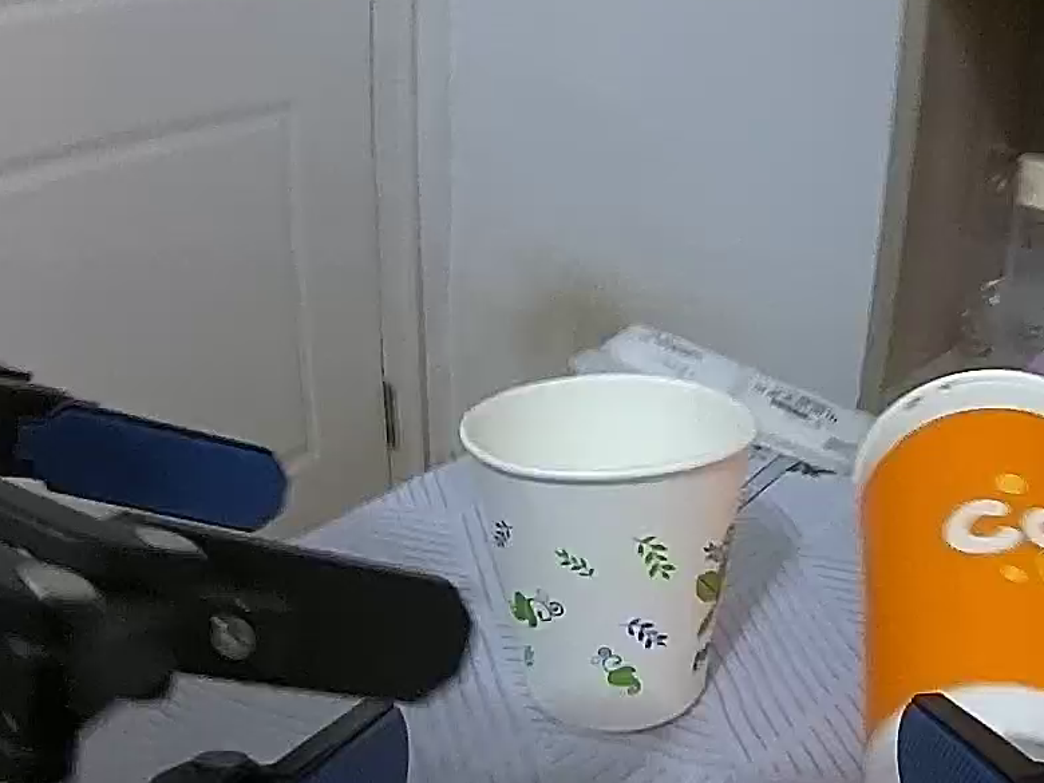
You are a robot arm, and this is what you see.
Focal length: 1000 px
estimated width of the white floral paper cup @ (x=613, y=477) = 0.061 m
object length the white floral paper cup @ (x=613, y=477) = 0.099 m
the orange cup @ (x=993, y=483) distance from the white floral paper cup @ (x=613, y=477) = 0.105 m
